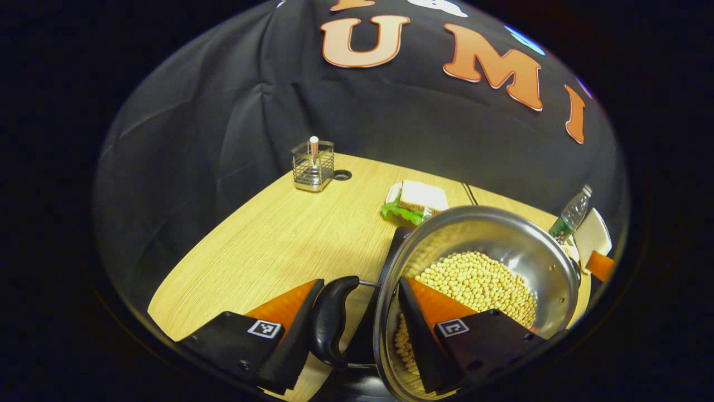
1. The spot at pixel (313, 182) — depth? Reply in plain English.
The camera depth at the spot at pixel (313, 182) is 37.7 centimetres.
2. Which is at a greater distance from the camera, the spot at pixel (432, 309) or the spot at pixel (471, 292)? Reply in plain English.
Depth comparison of the spot at pixel (432, 309) and the spot at pixel (471, 292): the farther is the spot at pixel (471, 292).
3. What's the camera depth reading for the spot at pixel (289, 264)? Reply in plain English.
The depth of the spot at pixel (289, 264) is 23.5 centimetres.
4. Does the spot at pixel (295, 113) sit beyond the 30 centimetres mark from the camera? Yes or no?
yes
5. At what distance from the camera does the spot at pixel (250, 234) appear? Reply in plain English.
The camera's distance to the spot at pixel (250, 234) comes out to 27.1 centimetres.
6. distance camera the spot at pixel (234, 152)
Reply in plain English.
From where the picture was taken, the spot at pixel (234, 152) is about 52.3 centimetres away.
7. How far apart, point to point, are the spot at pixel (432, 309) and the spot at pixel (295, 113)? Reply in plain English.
The 3D distance between the spot at pixel (432, 309) and the spot at pixel (295, 113) comes to 74.3 centimetres.
